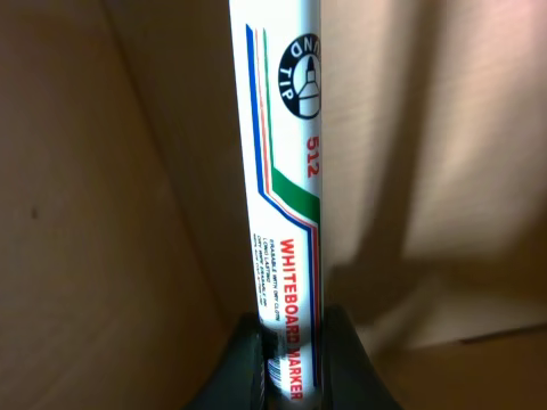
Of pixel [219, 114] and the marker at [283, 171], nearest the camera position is the marker at [283, 171].
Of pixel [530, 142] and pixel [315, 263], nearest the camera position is pixel [315, 263].
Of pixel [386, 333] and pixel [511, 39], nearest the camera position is pixel [511, 39].
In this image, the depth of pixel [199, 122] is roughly 130 millimeters.
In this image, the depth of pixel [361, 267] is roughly 139 millimeters.
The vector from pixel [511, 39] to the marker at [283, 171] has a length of 98 millimeters.
